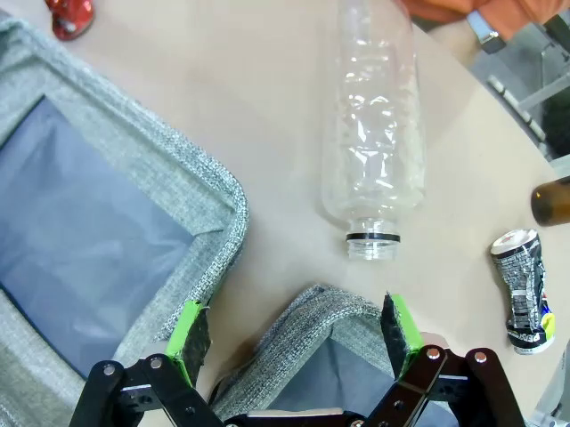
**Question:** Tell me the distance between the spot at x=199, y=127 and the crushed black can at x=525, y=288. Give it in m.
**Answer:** About 0.347 m.

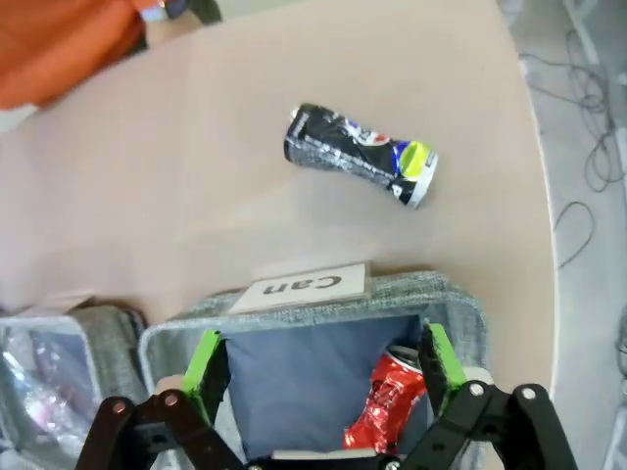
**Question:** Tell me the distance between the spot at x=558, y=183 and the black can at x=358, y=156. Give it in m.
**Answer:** About 1.096 m.

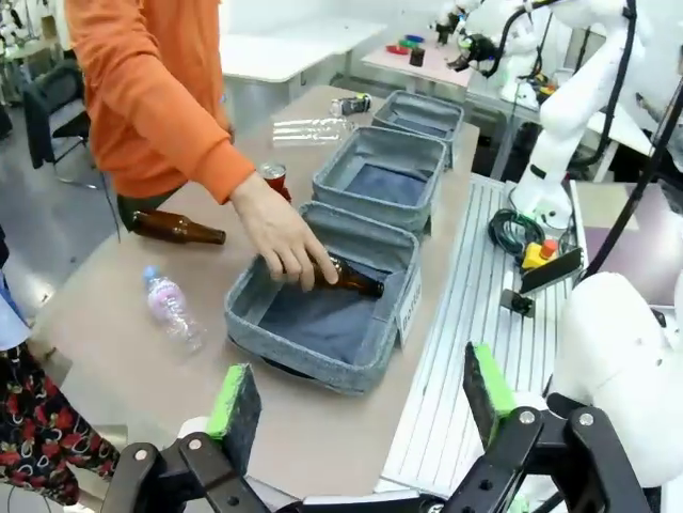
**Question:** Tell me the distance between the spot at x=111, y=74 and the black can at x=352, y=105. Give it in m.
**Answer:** About 0.775 m.

